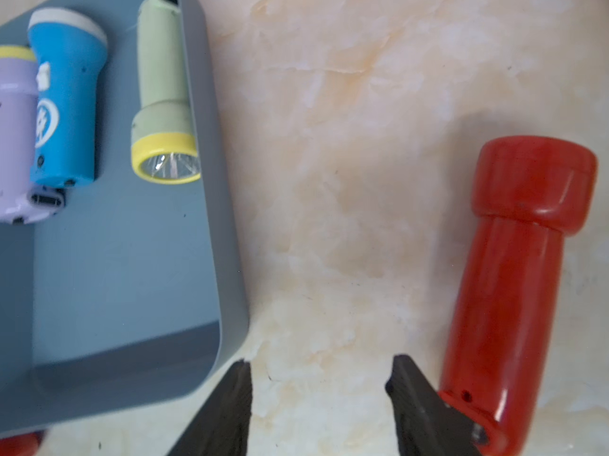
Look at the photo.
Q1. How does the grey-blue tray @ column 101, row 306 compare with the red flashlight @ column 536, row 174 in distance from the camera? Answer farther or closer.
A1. farther

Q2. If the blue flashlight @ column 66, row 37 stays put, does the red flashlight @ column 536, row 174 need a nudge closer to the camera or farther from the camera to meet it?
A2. farther

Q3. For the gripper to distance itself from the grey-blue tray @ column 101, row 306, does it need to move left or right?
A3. right

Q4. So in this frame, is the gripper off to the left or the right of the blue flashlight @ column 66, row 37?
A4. right

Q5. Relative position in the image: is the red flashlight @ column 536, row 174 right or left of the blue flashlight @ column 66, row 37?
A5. right

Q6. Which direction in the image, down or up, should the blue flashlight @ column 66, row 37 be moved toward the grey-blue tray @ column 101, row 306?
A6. down

